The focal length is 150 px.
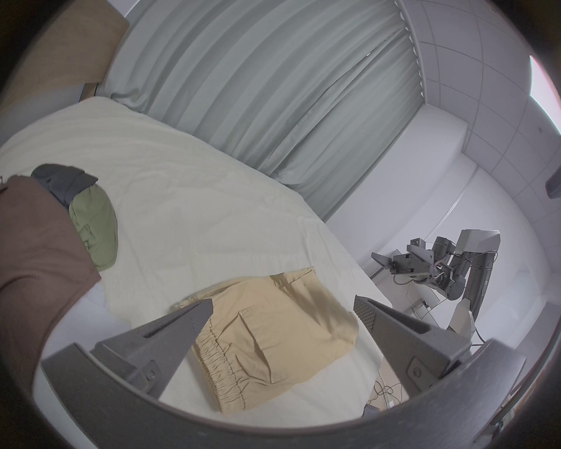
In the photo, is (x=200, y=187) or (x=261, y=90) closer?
(x=200, y=187)

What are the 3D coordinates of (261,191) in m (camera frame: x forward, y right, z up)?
(0.873, -0.108, 0.196)

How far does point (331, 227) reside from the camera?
7.368ft

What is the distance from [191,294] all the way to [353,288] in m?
0.69

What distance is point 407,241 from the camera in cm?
184.7

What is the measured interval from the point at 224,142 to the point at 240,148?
0.458 ft

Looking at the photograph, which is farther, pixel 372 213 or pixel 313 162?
pixel 372 213

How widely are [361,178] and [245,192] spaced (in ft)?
6.41

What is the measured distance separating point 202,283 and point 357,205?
2246 millimetres

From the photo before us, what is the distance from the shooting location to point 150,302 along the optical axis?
6.25 inches

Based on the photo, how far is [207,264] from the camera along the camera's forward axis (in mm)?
278

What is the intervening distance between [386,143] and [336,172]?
3.082 feet

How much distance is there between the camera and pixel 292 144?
1.23 metres

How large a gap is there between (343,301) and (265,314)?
39.1 cm

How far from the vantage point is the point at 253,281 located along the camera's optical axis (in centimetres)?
26.5

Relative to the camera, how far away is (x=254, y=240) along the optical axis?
17.70 inches

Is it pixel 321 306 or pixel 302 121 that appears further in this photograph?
pixel 302 121

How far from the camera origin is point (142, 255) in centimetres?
19.4

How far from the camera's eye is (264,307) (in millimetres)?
244

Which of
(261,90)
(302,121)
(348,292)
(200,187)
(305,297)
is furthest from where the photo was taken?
(302,121)

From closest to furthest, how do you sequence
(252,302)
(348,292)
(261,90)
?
(252,302) < (348,292) < (261,90)

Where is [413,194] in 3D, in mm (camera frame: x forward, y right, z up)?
(1639, 1827, 415)

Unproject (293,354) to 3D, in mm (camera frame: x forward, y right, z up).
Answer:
(190, 21, -200)
